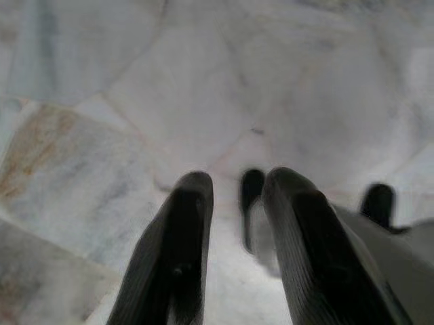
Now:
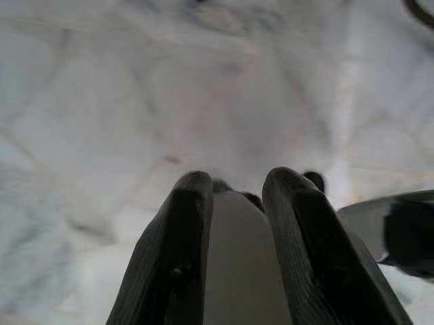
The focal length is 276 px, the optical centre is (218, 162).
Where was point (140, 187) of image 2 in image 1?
[225, 155]
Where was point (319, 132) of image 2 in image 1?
[412, 115]
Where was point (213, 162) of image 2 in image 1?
[299, 137]
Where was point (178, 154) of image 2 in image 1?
[266, 126]
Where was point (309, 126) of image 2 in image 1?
[401, 108]
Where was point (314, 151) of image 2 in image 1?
[405, 134]
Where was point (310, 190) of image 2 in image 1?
on the gripper
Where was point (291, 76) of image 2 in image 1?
[387, 56]
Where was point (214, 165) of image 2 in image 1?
[300, 140]
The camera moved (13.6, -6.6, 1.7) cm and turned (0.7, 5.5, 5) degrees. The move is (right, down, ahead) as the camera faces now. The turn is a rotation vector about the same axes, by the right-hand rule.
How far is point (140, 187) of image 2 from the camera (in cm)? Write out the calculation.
In image 1: (225, 155)
Lens distortion: small
With the camera's turn undone = (225, 155) rotated by (-0.7, -5.5, -5) degrees = (198, 159)
Disparity in x = 198 - 140 = 58 px
Pixels from centre = 198 - 218 = -20 px
Depth = (focal length * move right - pixels from centre * move ahead) / disparity = (276 * 13.6 - (-20) * 1.7) / 58 = (3753.6 - (-34)) / 58 = 3787.6 / 58 = 65.3 cm
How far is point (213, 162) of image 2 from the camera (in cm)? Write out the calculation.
In image 1: (299, 137)
Lens distortion: small
With the camera's turn undone = (299, 137) rotated by (-0.7, -5.5, -5) degrees = (269, 135)
Disparity in x = 269 - 213 = 56 px
Pixels from centre = 269 - 218 = 51 px
Depth = (focal length * move right - pixels from centre * move ahead) / disparity = (276 * 13.6 - 51 * 1.7) / 56 = (3753.6 - 86.7) / 56 = 3666.9 / 56 = 65.5 cm
